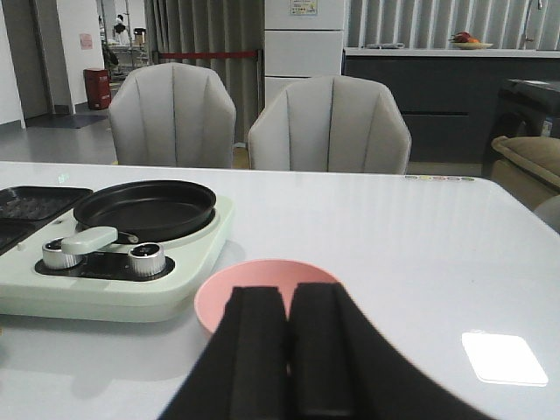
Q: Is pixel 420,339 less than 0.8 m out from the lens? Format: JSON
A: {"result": true}
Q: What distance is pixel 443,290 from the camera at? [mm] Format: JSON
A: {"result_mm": 493}
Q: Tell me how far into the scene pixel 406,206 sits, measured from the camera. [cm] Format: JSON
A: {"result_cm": 73.1}
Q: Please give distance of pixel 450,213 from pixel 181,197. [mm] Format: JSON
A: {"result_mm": 431}
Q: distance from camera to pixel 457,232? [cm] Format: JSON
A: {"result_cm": 64.1}
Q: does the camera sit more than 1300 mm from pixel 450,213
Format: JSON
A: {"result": false}
